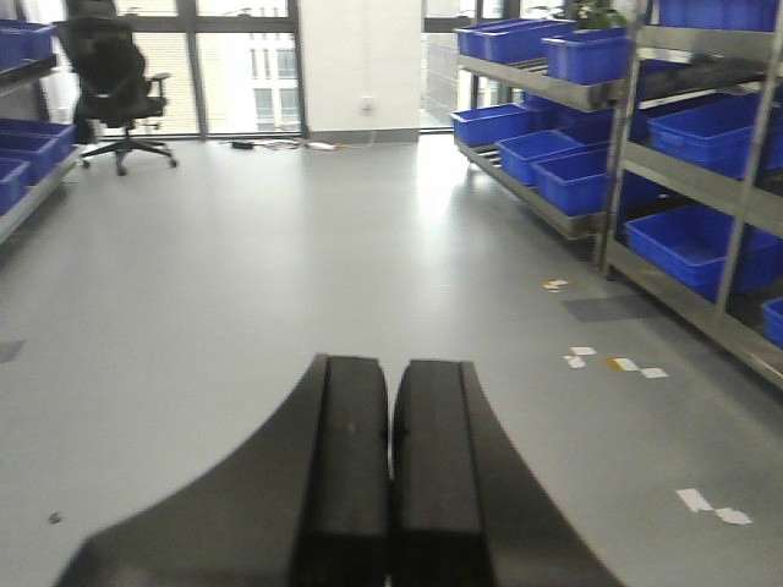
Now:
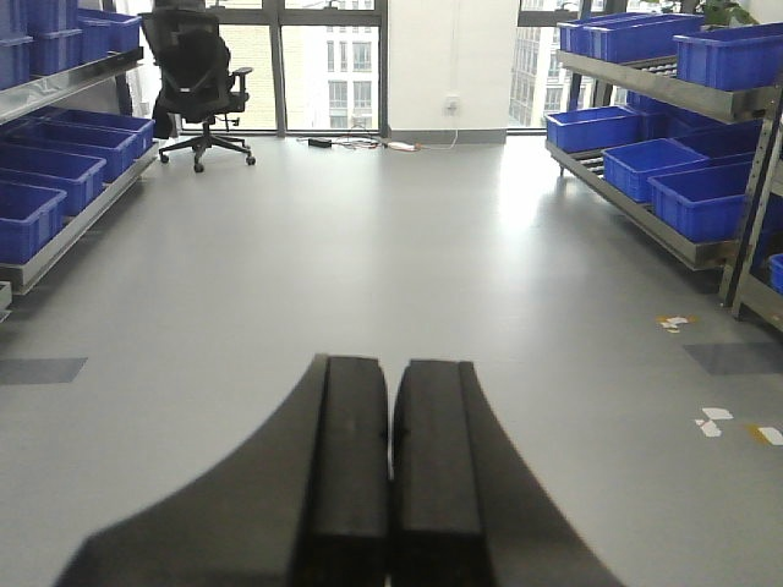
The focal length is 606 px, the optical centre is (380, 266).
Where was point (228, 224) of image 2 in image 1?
[154, 221]
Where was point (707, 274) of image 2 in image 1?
[583, 243]
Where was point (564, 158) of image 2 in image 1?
[468, 151]
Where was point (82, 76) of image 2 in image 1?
[2, 82]
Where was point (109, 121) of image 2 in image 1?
[28, 127]
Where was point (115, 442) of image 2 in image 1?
[57, 409]
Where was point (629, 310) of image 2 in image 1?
[518, 276]
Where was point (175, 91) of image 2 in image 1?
[93, 97]
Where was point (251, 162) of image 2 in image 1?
[174, 164]
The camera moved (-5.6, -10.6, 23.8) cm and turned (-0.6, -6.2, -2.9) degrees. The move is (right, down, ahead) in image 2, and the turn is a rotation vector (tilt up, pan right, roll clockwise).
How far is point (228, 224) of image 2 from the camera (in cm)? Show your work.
In image 1: (154, 221)
Lens distortion: small
Without the rotation = (154, 221) rotated by (0.6, 6.2, 2.9) degrees = (228, 207)
Parallax in y = 207 − 224 = -17 px
Pixels from centre = 207 − 266 = -59 px
Depth = (focal length × move down − pixels from centre × move ahead) ÷ parallax = (606 × (-10.6) − (-59) × 23.8) ÷ (-17) = (-6423.6 − (-1404.2)) ÷ (-17) = -5019.4 ÷ (-17) = 295.3 cm
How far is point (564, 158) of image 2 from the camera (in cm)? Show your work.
In image 1: (468, 151)
Lens distortion: small
Without the rotation = (468, 151) rotated by (0.6, 6.2, 2.9) degrees = (543, 148)
Parallax in x = 543 − 564 = -21 px
Pixels from centre = 543 − 380 = 163 px
Depth = (focal length × move right − pixels from centre × move ahead) ÷ parallax = (606 × (-5.6) − 163 × 23.8) ÷ (-21) = (-3393.6 − 3879.4) ÷ (-21) = -7273 ÷ (-21) = 346.3 cm
